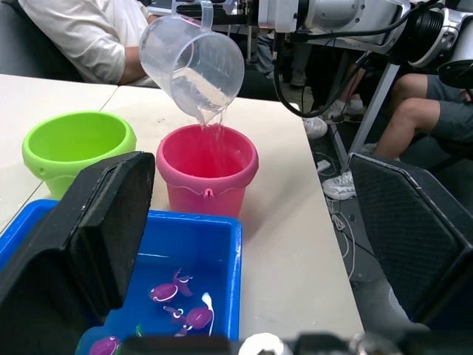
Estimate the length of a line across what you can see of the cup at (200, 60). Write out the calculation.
Real size ~ 12.2 cm
Opposite edges: (159, 17), (234, 96)
Size in the image = sqrt((234 - 159)**2 + (96 - 17)**2) = 109 px
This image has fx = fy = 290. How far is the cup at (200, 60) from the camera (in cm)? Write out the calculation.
Distance from the camera = focal length * real size / size in the image = 290 * 12.2 / 109 = 32.5 cm
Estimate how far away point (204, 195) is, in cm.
29.9
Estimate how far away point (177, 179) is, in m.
0.303
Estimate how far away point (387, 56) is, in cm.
35.2
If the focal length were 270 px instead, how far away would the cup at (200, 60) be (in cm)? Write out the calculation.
Distance from the camera = focal length * real size / size in the image = 270 * 12.2 / 109 = 30.2 cm
